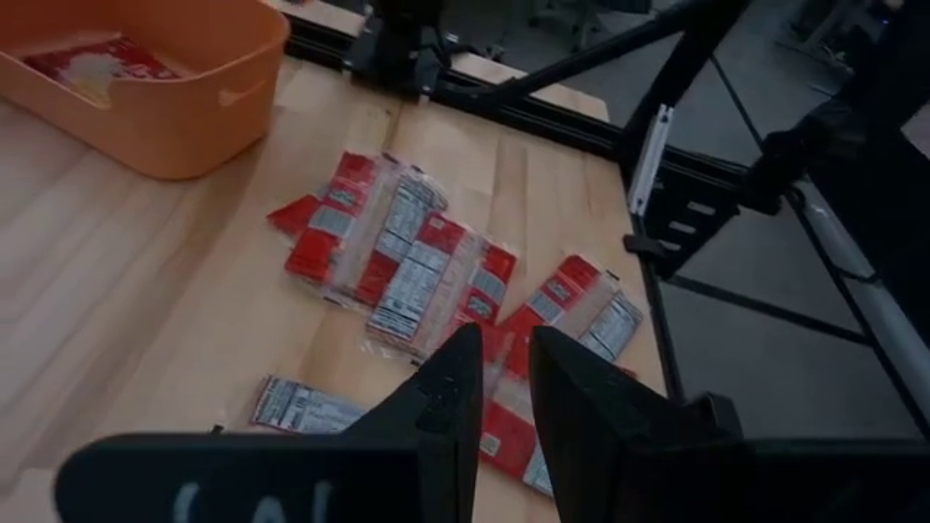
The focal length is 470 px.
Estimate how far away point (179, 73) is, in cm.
53.3
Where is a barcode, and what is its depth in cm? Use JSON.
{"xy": [330, 220], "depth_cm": 43.6}
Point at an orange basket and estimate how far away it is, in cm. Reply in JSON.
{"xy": [172, 125], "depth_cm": 39.0}
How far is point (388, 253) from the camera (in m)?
0.446
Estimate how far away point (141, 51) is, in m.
0.528
